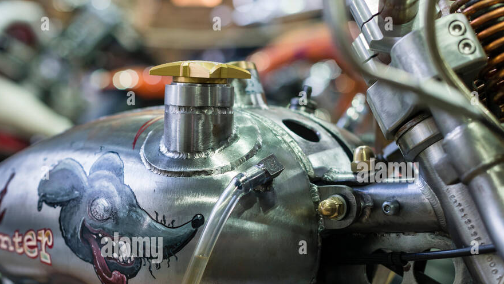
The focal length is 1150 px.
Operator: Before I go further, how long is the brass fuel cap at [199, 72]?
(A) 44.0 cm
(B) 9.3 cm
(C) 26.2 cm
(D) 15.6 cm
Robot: (B)
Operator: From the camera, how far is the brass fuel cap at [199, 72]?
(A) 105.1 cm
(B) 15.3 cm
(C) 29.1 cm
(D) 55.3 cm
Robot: (A)
